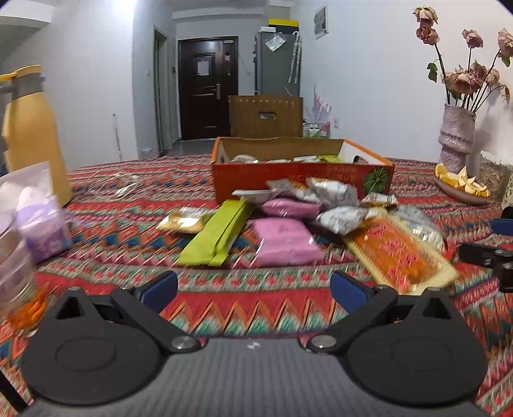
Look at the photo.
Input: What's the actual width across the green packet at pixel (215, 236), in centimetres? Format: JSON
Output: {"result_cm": 4.4}
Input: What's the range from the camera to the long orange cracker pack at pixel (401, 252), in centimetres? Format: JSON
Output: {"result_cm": 23.9}
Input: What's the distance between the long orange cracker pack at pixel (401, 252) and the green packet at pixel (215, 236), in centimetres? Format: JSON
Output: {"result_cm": 21.9}
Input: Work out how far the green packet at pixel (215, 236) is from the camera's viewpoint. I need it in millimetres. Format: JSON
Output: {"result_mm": 271}
